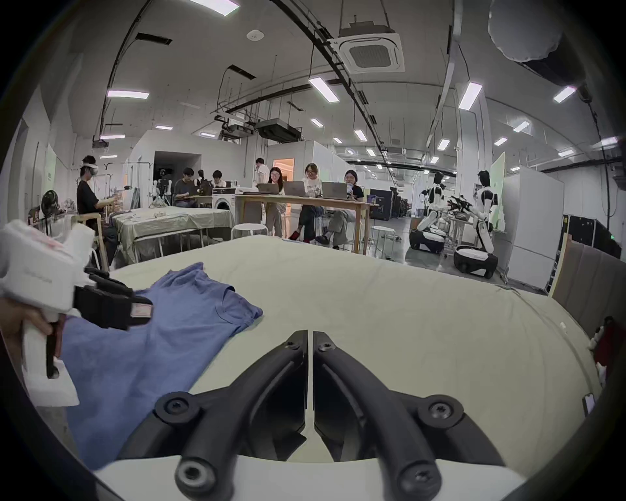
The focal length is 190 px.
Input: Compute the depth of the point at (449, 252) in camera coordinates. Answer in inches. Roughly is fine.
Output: 119in.
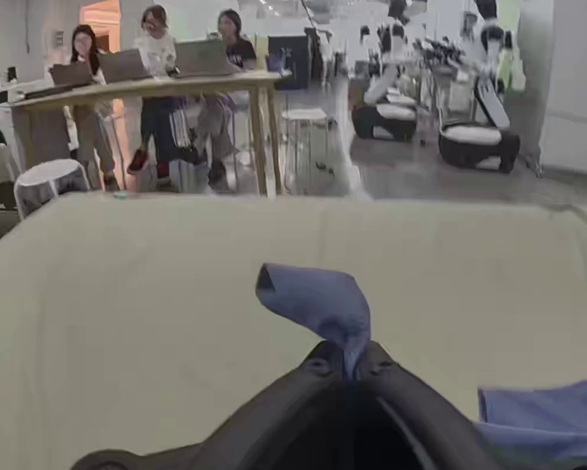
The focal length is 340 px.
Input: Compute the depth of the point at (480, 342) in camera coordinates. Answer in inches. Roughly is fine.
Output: 16in.
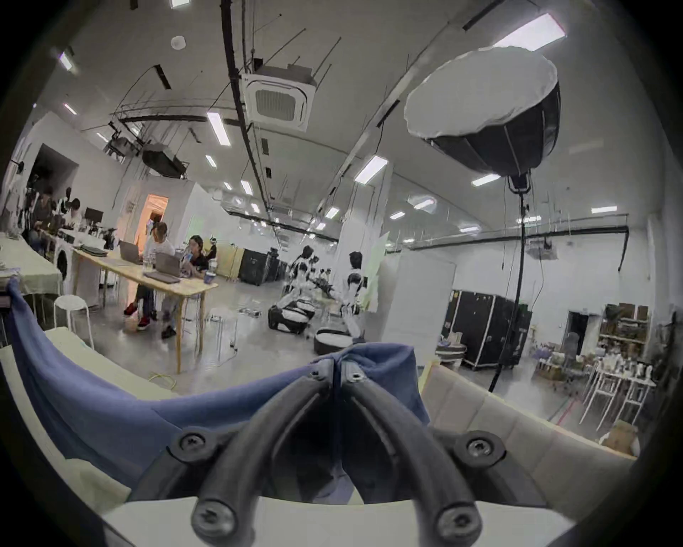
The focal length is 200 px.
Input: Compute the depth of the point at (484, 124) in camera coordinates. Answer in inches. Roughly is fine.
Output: 17in.
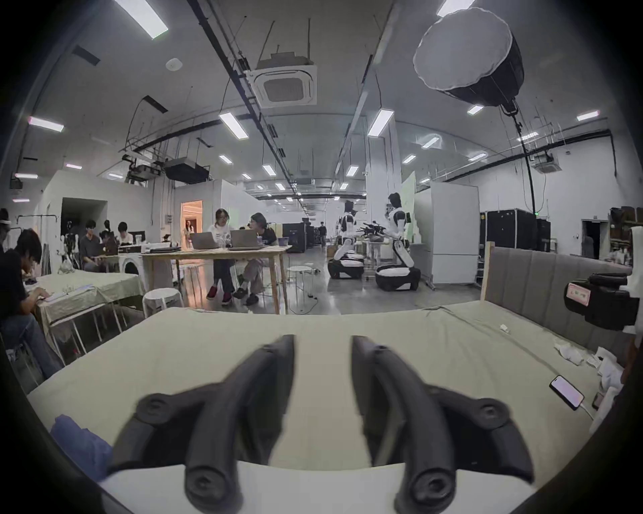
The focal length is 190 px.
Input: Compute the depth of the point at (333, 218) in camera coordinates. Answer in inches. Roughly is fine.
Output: 311in.
